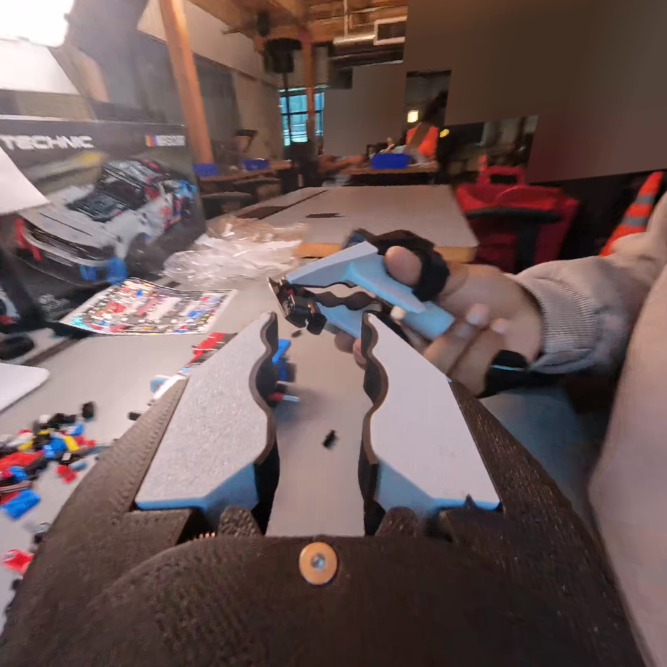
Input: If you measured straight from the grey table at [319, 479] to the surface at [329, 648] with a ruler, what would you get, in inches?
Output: Best guess: 8 in.
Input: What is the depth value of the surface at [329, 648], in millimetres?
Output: About 40 mm.
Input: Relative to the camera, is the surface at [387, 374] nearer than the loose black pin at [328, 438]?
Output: yes
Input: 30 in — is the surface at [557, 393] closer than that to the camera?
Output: yes
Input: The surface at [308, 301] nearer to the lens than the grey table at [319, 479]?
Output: yes
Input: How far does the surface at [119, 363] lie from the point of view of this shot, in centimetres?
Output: It's 37 cm away.
